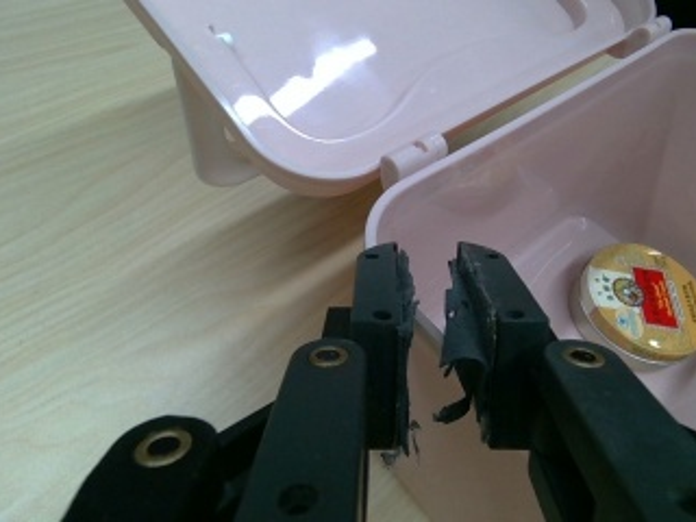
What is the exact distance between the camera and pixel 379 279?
89 millimetres

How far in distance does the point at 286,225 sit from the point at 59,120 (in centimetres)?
16.4

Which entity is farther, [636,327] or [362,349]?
[636,327]

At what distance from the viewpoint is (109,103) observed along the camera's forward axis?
0.323m

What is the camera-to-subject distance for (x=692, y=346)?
219mm

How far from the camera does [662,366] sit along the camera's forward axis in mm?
224

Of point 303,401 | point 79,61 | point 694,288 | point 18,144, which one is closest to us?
point 303,401

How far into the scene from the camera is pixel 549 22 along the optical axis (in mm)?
241

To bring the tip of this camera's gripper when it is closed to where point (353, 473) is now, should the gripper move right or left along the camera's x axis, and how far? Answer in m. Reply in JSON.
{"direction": "left", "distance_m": 0.019}

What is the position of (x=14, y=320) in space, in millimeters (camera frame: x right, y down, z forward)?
(-156, 28, 232)

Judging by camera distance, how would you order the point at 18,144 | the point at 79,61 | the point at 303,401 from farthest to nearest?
the point at 79,61, the point at 18,144, the point at 303,401

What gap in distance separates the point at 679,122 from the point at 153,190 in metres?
0.289

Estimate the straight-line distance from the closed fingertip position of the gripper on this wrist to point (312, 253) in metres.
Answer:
0.161

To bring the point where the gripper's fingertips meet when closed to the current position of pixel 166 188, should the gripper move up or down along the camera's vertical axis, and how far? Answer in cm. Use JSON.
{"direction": "up", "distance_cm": 4.9}

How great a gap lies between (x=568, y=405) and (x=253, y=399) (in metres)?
0.179

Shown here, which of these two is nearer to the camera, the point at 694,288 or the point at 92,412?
the point at 92,412

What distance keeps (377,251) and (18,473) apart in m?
0.188

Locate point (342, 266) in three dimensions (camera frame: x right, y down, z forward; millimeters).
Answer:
(-2, 3, 265)

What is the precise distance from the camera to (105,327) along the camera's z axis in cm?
23.4

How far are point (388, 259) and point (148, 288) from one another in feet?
0.615

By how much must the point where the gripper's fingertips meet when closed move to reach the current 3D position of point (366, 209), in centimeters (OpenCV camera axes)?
(-0.8, -3.8, 17.9)

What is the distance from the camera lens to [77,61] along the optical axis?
0.346m

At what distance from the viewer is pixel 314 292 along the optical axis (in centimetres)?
25.3

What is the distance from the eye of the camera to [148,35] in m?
0.372

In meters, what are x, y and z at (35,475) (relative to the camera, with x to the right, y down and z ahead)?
(-0.124, 0.085, 0.196)

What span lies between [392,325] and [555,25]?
23.6 cm

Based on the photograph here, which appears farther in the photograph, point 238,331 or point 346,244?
point 346,244
